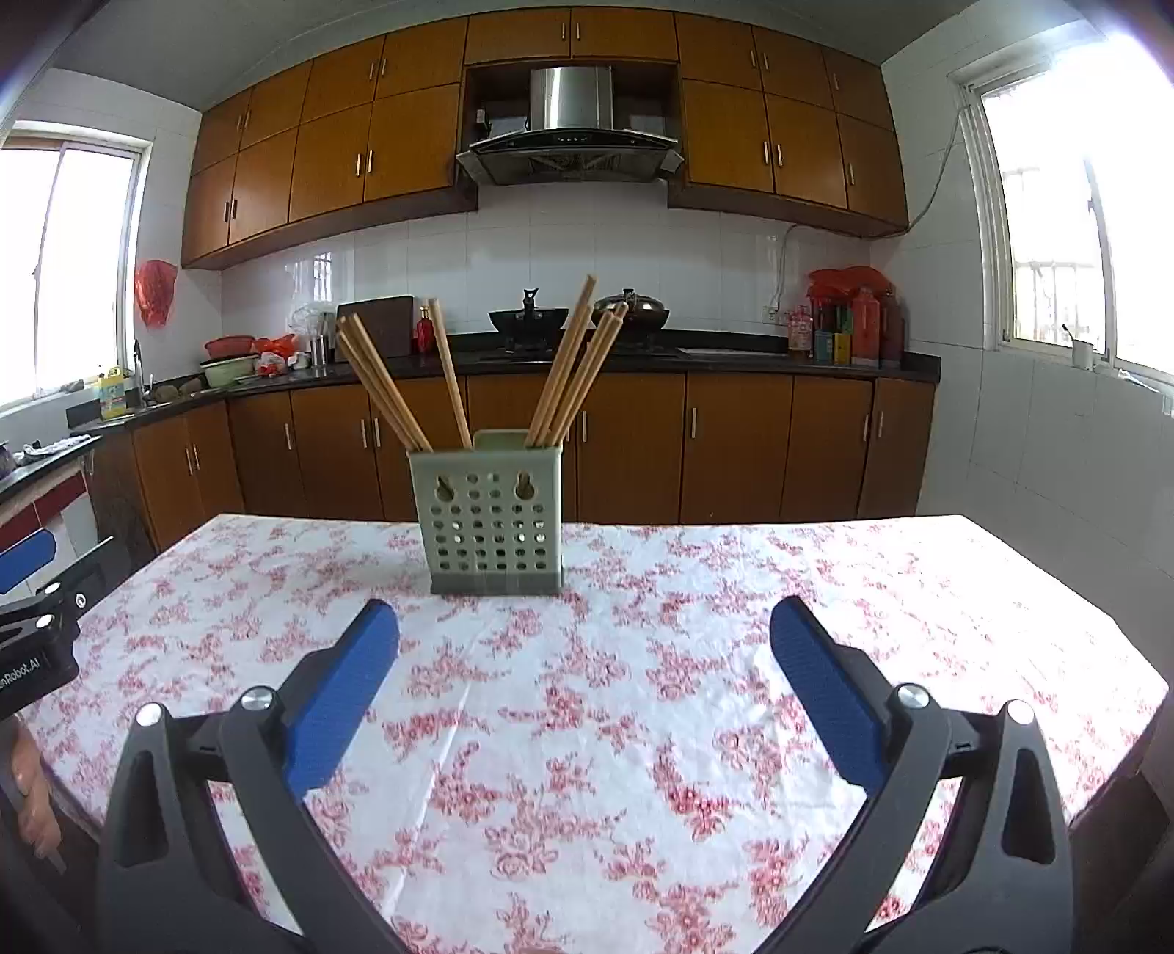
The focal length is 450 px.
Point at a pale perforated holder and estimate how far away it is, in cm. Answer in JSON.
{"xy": [491, 501], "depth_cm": 37.7}
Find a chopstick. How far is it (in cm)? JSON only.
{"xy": [569, 349], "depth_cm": 30.6}
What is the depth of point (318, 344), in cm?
187.2
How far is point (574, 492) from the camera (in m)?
1.621
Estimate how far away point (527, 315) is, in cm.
154.7
